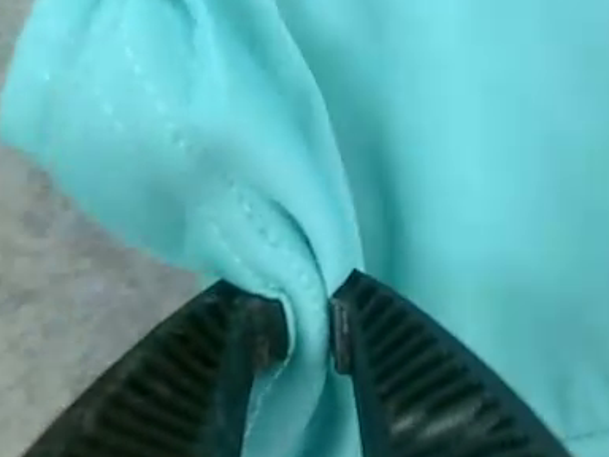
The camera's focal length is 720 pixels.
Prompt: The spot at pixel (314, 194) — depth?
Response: approximately 135 mm

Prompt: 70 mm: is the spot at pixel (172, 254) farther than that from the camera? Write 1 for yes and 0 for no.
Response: 1

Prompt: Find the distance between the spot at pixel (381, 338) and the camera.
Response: approximately 112 mm

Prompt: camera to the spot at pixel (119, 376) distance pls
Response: approximately 101 mm

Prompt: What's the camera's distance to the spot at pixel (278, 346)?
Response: approximately 126 mm

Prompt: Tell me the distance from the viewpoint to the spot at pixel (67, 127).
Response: approximately 135 mm

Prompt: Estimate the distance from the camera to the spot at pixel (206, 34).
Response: approximately 129 mm

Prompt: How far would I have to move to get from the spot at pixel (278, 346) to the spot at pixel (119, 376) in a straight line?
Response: approximately 32 mm

